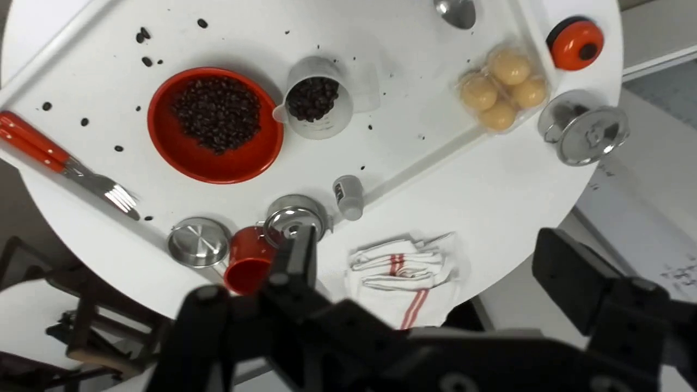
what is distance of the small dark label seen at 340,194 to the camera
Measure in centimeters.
Somewhere near 61.8 cm.
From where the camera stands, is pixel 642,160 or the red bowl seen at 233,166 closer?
The red bowl seen at 233,166 is the nearer one.
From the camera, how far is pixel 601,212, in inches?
Its depth is about 44.0 in.
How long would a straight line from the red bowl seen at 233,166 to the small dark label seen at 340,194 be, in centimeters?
It's about 16.3 cm.
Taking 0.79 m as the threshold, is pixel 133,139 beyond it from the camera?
no
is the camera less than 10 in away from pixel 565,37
no
